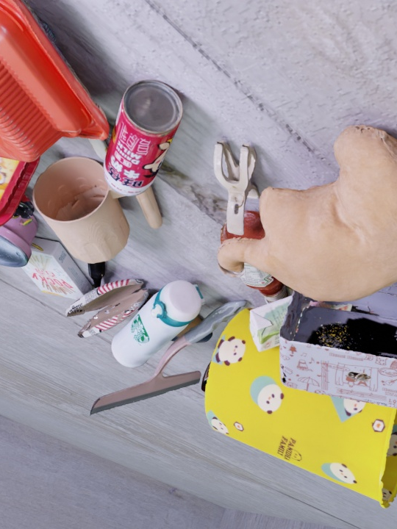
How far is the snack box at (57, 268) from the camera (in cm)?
103.7
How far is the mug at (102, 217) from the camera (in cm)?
76.7
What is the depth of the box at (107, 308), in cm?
103.5
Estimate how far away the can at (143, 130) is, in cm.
63.6
